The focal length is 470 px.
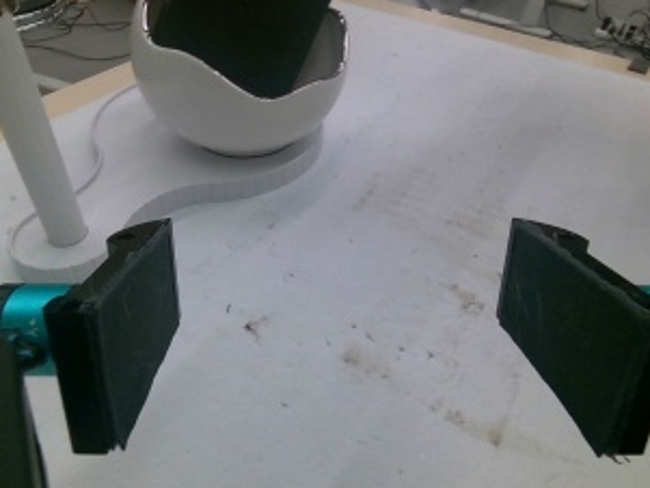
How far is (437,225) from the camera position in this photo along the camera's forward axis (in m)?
0.299

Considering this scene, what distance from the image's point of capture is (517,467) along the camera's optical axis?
0.193 m

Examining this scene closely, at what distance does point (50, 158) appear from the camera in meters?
0.211

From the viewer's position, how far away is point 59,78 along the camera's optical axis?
1.693 metres

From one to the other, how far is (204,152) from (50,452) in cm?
19.9

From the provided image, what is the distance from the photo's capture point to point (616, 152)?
388 millimetres

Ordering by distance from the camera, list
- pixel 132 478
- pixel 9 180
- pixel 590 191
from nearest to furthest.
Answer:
pixel 132 478, pixel 9 180, pixel 590 191

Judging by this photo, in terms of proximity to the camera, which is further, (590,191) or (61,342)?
(590,191)

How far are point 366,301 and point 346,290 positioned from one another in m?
0.012

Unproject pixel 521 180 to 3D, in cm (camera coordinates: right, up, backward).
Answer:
(14.1, 4.6, -34.6)

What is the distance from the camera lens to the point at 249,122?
26.6 cm

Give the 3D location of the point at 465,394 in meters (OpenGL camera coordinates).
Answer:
(0.063, -0.068, -0.215)

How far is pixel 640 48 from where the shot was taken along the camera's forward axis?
7.800ft

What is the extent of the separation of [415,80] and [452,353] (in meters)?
0.306

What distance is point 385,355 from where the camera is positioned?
22.5cm

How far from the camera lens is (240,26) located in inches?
10.07

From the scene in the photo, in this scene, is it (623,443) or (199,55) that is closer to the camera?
(623,443)

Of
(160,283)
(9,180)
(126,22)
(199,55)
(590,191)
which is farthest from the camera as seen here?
(126,22)

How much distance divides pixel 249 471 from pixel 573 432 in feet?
0.456

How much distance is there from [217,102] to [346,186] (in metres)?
0.106

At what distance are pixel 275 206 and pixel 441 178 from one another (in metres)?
0.123

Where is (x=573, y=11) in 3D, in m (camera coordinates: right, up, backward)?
(1.400, 1.313, -2.715)

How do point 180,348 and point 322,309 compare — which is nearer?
point 180,348
